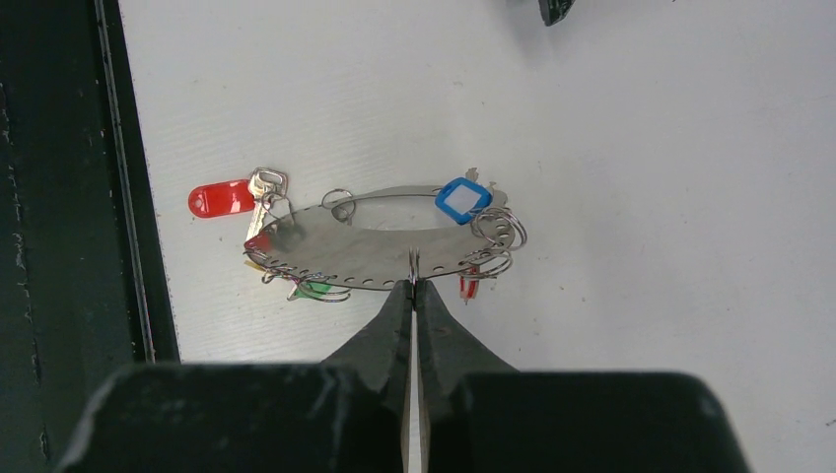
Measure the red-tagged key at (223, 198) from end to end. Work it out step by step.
Actual span ≈ 4.4 cm
Edge pixels: (188, 204), (251, 194)
Apparent span = √((251 − 188)² + (204 − 194)²) = 64 px
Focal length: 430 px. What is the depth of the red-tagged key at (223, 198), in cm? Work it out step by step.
Depth = focal length × actual span ÷ apparent span = 430 × 4.4 ÷ 64 = 29.6 cm
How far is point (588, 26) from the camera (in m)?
0.31
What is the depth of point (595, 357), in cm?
28.1
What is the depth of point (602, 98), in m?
0.30
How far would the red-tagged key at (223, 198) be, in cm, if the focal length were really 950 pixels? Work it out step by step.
Depth = focal length × actual span ÷ apparent span = 950 × 4.4 ÷ 64 = 65.3 cm
